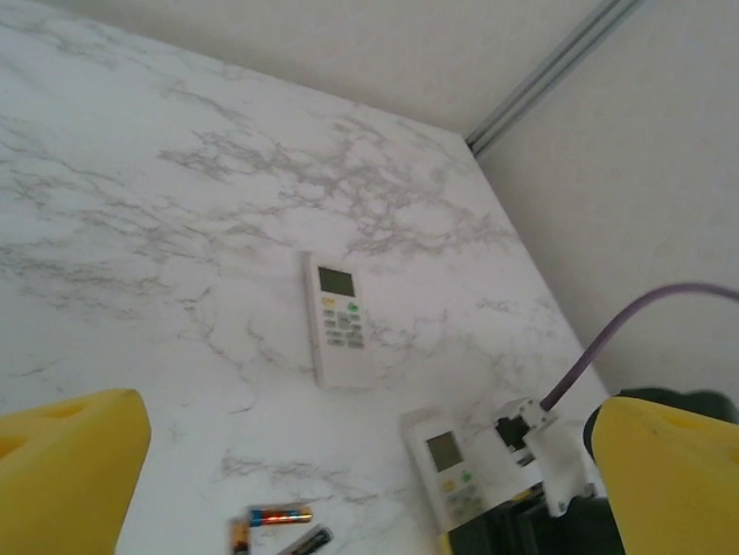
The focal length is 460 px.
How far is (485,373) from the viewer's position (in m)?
0.512

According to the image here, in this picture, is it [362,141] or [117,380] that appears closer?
[117,380]

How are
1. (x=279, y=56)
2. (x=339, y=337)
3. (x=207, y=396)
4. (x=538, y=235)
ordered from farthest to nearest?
(x=538, y=235)
(x=279, y=56)
(x=339, y=337)
(x=207, y=396)

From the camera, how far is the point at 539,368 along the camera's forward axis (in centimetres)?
58.1

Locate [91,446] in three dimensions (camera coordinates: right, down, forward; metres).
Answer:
(-0.048, 0.029, 0.077)

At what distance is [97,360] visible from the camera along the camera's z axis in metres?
0.289

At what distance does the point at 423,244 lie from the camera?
1.889 ft

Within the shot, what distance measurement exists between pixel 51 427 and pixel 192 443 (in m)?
0.246

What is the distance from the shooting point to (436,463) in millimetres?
399

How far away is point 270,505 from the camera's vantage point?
304mm

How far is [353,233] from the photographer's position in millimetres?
506

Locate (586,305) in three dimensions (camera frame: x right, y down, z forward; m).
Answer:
(0.348, 0.045, 0.731)

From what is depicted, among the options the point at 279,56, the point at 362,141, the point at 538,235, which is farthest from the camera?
the point at 538,235

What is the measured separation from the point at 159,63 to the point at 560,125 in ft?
2.040

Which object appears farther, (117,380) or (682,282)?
(682,282)

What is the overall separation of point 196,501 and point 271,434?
6.7 cm

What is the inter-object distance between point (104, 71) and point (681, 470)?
50.7 centimetres

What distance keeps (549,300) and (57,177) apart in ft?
2.063

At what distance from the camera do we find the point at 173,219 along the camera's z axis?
379 mm

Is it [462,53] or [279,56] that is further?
[462,53]

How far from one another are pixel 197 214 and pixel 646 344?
634 millimetres

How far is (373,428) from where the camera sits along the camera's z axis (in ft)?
1.264

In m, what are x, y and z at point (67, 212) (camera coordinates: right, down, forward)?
(-0.220, -0.047, 0.328)
